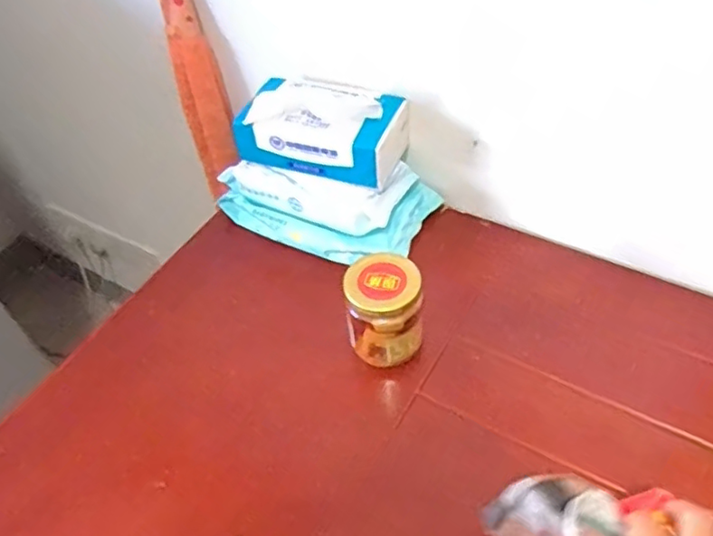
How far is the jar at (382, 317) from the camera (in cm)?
55.6
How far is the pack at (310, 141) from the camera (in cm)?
64.9
